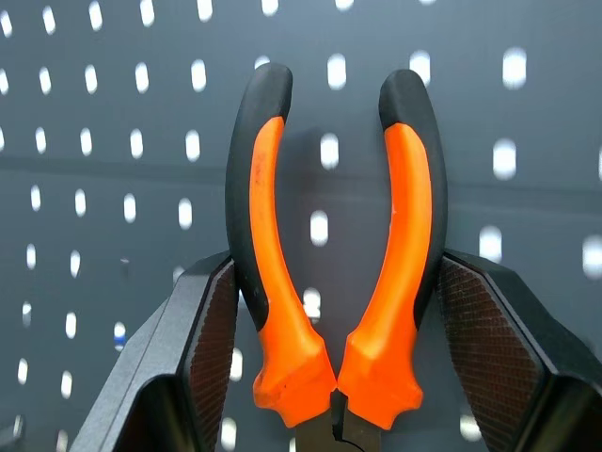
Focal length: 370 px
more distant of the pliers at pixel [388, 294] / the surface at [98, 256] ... surface at [98, 256]
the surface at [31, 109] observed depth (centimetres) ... 14.6
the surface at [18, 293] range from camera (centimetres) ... 14.3
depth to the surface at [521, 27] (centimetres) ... 10.0
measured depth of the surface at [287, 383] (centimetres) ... 8.7
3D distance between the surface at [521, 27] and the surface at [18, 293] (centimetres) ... 19.3
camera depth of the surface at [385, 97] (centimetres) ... 9.5
